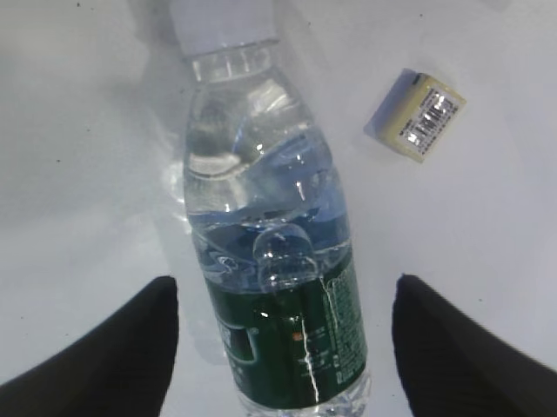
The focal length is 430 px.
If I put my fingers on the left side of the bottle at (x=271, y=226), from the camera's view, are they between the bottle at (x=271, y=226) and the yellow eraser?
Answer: no
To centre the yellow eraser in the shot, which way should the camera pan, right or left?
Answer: right
